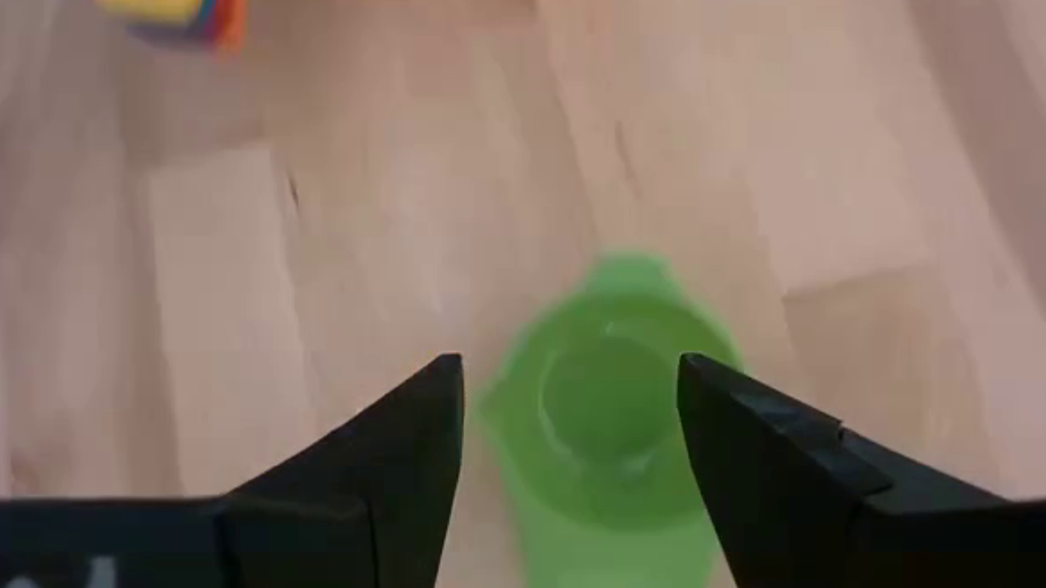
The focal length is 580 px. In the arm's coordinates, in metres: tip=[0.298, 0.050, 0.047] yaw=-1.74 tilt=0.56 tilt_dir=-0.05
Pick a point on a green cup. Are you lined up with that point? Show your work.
Green cup: at (610, 407)
Going straight down, the gripper lands at: (576, 380)
Gap right in the image ≈ 0.008 m
Gap up in the image ≈ -0.007 m
Image right, in the arm's axes = (cos(yaw), sin(yaw)) = (cos(-1.74), sin(-1.74)) = (-0.168, -0.986)
Image up, in the arm's axes = (-sin(yaw), cos(yaw)) = (0.986, -0.168)
Move = gap right * image right + gap up * image up = 0.008 * (-0.168, -0.986) + (-0.007) * (0.986, -0.168) = (-0.008, -0.007) m
Goal = tip + move = (0.298, 0.050) + (-0.008, -0.007) = (0.290, 0.043) m
Length of the move = sqrt((-0.008)^2 + (-0.007)^2) = 0.011 m
Lined up (within 0.02 m)? 0.011 < 0.02, so yes
